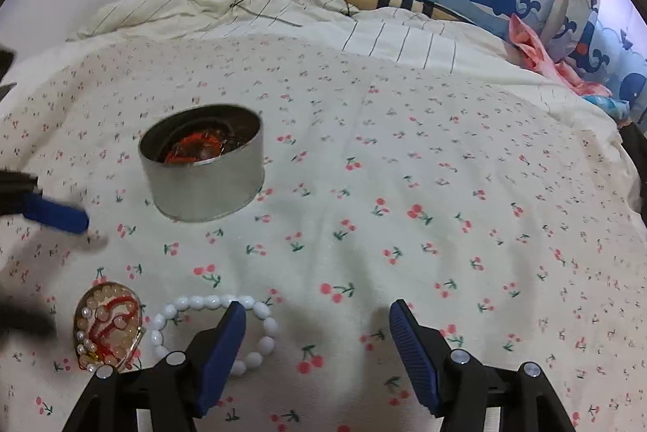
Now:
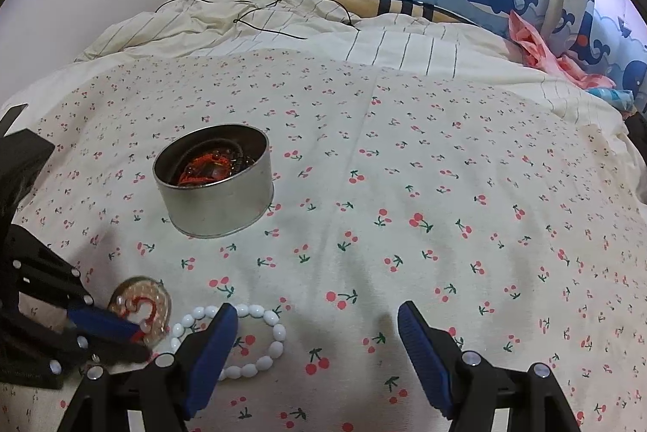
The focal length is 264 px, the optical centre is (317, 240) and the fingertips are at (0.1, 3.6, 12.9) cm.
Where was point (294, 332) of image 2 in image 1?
[286, 327]
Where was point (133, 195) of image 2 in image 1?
[116, 174]
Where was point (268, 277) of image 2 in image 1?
[258, 266]
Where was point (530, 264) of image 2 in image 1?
[529, 263]
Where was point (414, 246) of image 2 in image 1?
[414, 239]
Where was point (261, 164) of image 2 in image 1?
[253, 145]
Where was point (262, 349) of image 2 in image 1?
[252, 345]
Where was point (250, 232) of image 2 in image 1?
[239, 217]
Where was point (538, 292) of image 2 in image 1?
[536, 291]
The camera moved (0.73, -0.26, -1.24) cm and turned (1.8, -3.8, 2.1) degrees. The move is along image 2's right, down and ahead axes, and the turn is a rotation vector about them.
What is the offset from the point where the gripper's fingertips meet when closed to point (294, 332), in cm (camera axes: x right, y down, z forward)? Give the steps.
Match in image 1: (286, 327)
Lens distortion: small
Corrected for the turn = (286, 327) rotated by (-1.8, 3.8, -2.1) degrees = (307, 337)
Disparity in x = 307 - 294 = 13 px
Pixels from centre = 307 - 317 = -10 px
Depth = (focal length * move right - pixels from centre * move ahead) / disparity = (264 * 0.73 - (-10) * (-1.24)) / 13 = (192.72 - 12.4) / 13 = 180.32 / 13 = 13.9 cm
Right of the camera: about -1.3 cm
Down from the camera: about 5.0 cm
From the fingertips = (right, down, depth) - fingertips = (-1.3, 5.0, 13.9) - (0.1, 3.6, 12.9) = (-1.4, 1.4, 1.0) cm
If I closed now, would that point be between the fingertips? maybe
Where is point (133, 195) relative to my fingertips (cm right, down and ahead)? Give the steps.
Match in image 1: (116, 174)
Lens distortion: too large to triangulate
Estimated depth: about 21.2 cm
Right of the camera: about -18.2 cm
Down from the camera: about -4.5 cm
From the fingertips = (right, down, depth) - fingertips = (-18.2, -4.5, 21.2) - (0.1, 3.6, 12.9) = (-18.3, -8.1, 8.3) cm
If I closed now, would that point be between the fingertips? no
